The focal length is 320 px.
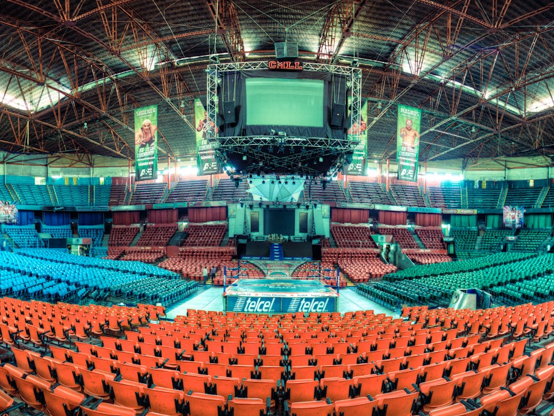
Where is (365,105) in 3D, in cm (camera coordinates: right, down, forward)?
(617, -702, 2200)

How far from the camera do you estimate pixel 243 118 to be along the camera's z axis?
1402 cm

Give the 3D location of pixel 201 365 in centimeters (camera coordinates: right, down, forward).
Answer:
(-130, 278, 564)

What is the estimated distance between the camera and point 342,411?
3.76 m

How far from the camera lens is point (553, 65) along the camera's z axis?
21.3 metres

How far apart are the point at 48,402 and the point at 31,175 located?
49.3 metres

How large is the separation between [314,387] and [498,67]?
27.4 meters

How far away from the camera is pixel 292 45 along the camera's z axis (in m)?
13.9

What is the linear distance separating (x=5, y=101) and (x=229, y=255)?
22.8 metres

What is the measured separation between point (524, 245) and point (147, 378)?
42.0 m

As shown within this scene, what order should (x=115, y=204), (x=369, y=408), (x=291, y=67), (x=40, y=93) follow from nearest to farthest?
(x=369, y=408), (x=291, y=67), (x=40, y=93), (x=115, y=204)

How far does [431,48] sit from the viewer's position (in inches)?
868

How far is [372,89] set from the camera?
27157mm

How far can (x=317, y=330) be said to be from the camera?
915 centimetres

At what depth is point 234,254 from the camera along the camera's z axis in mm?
31166

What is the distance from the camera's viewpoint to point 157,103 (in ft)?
102

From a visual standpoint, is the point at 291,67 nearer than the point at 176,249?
Yes

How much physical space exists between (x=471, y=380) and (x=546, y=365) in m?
1.90

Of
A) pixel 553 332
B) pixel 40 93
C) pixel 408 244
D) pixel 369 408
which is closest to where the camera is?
pixel 369 408

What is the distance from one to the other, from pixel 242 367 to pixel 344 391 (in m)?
1.83

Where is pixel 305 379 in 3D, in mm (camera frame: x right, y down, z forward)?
(517, 2951, 5338)

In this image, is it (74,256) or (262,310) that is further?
(74,256)

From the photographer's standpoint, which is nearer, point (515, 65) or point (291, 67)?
point (291, 67)
